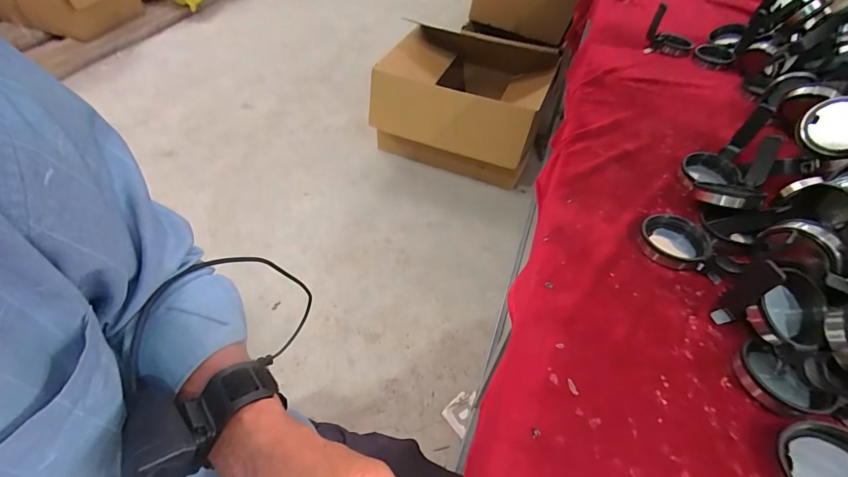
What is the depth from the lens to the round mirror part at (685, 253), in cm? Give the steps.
Edges: (643, 220), (720, 280)
Physical size across the line of sight ~ 11.5 cm
Apparent size = sqrt((720 - 643)**2 + (280 - 220)**2) = 98 px
Focal length ~ 370 px
Depth = focal length * physical size / apparent size = 370 * 11.5 / 98 = 43.4 cm
